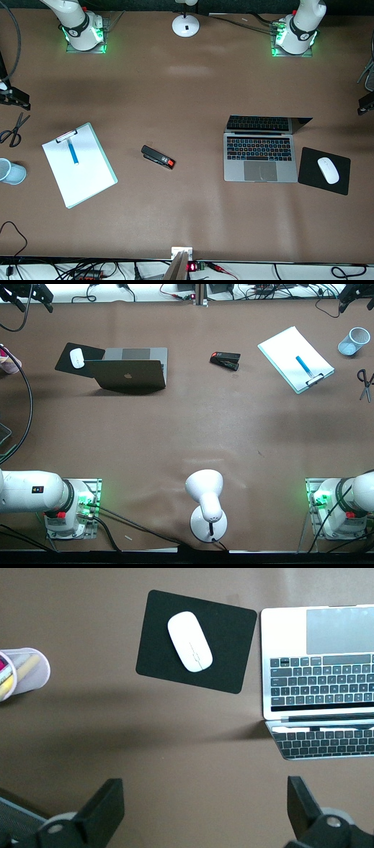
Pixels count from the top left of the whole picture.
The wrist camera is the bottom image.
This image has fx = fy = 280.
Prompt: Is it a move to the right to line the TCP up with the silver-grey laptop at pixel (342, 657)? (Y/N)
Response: Y.

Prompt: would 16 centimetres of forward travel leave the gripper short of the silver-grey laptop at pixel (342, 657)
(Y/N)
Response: Y.

